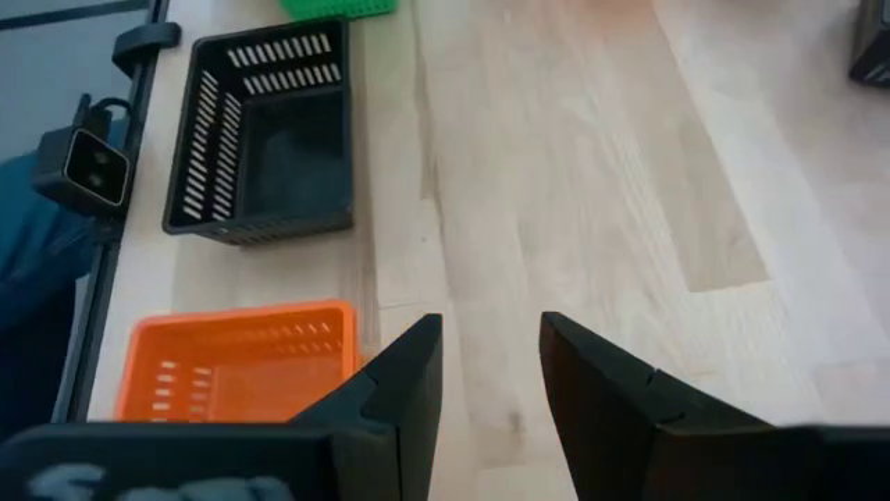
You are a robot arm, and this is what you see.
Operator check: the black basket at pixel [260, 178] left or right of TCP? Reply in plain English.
Should be left.
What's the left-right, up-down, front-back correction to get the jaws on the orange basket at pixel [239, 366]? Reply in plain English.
Estimate: 13.4 cm to the left, 10.1 cm down and 13.1 cm forward.
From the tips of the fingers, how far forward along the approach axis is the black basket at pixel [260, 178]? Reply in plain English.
The black basket at pixel [260, 178] is 22.9 cm ahead.
